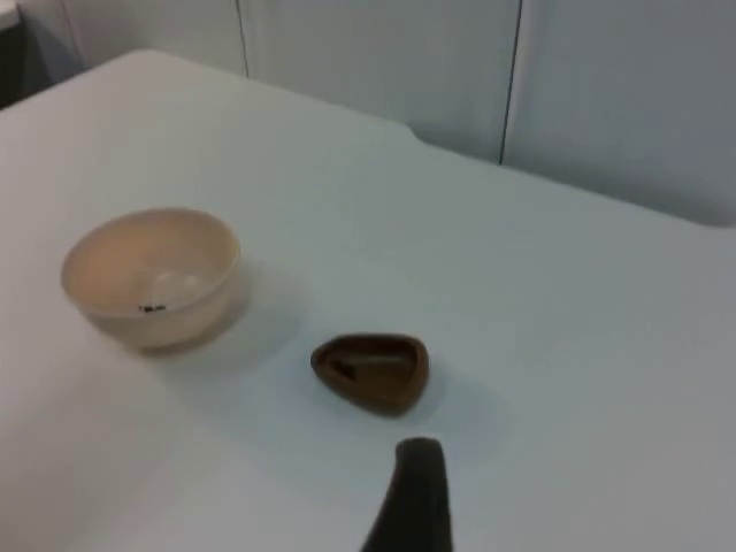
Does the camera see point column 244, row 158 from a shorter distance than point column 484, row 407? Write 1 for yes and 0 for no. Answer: 0
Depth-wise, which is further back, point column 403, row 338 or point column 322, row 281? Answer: Looks like point column 322, row 281.
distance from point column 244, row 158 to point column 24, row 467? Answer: 446 mm or so.
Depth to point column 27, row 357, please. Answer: 597 mm or so.
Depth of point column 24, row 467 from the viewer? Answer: 513 mm or so.
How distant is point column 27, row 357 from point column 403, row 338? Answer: Roughly 318 mm.
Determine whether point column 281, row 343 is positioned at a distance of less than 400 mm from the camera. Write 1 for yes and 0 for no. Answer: 0
